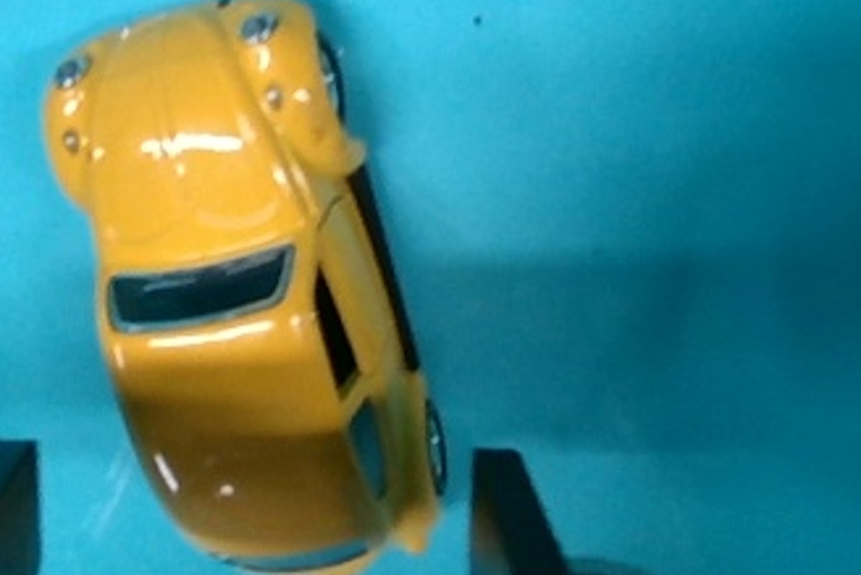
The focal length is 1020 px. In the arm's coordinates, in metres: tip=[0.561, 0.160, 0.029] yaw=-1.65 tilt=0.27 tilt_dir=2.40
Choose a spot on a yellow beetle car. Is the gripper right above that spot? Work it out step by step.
Yellow beetle car: at (253, 326)
Going straight down, the gripper lands at: (254, 527)
Offset right in the picture ≈ 0.003 m
Offset up in the picture ≈ 0.040 m
Picture right, in the arm's axes = (cos(yaw), sin(yaw)) = (cos(-1.65), sin(-1.65)) = (-0.079, -0.997)
Picture up, in the arm's axes = (-sin(yaw), cos(yaw)) = (0.997, -0.079)
Move = offset right · picture right + offset up · picture up = 0.003 · (-0.079, -0.997) + 0.040 · (0.997, -0.079) = (0.040, -0.006) m
Target = tip + move = (0.561, 0.160) + (0.040, -0.006) = (0.601, 0.154) m
Length of the move = √(0.040² + (-0.006)²) = 0.040 m
Lined up (within 0.02 m)? 0.040 ≥ 0.02, so no
